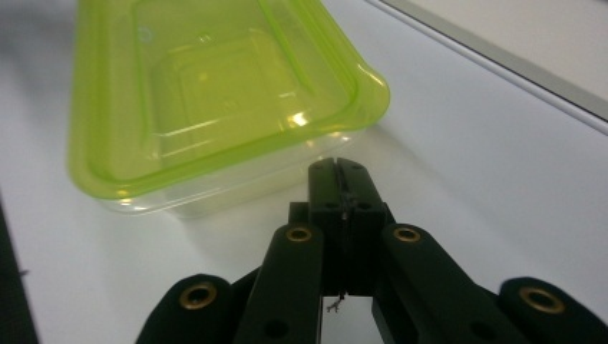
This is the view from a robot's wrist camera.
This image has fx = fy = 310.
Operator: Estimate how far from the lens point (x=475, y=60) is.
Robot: 0.184m
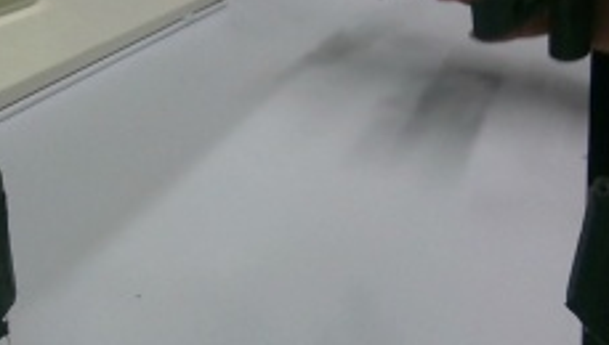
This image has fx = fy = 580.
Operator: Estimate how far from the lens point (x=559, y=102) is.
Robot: 0.403m
